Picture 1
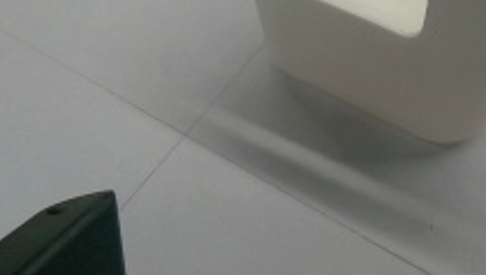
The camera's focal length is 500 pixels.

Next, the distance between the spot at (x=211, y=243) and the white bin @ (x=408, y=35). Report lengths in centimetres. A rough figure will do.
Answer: ~9cm.
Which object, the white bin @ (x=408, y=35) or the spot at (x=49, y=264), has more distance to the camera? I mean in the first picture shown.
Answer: The white bin @ (x=408, y=35).
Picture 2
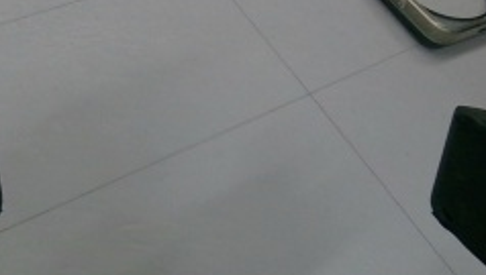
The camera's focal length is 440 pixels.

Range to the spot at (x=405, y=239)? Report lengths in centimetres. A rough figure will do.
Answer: ~17cm.
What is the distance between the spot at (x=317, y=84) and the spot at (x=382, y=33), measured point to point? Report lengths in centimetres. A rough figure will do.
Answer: ~5cm.
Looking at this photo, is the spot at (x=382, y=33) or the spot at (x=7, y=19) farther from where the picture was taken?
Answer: The spot at (x=382, y=33).
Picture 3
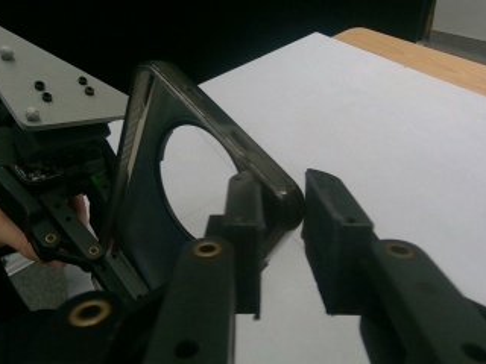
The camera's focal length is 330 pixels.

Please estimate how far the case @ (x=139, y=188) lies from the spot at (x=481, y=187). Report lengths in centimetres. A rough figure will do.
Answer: ~30cm.
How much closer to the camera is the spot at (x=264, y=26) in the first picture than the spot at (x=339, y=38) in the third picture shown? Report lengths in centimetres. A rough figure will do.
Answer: 43cm.
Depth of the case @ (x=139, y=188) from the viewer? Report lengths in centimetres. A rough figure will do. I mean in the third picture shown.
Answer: ~16cm.
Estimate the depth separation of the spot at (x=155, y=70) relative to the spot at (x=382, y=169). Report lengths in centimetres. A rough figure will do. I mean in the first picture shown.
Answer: ~4cm.
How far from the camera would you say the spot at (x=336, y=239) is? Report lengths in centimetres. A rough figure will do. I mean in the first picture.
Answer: ~16cm.
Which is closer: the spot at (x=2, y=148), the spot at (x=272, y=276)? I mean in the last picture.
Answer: The spot at (x=2, y=148).
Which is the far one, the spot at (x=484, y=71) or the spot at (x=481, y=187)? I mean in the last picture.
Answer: The spot at (x=484, y=71).
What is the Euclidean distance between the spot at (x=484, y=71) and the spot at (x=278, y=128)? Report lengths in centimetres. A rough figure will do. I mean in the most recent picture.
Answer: ~31cm.
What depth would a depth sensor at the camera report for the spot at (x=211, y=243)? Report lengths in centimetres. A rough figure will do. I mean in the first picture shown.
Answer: ~17cm.
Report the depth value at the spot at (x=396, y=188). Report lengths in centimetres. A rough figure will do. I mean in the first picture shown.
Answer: ~17cm.
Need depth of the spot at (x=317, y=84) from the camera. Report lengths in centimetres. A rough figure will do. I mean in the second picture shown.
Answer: ~21cm.
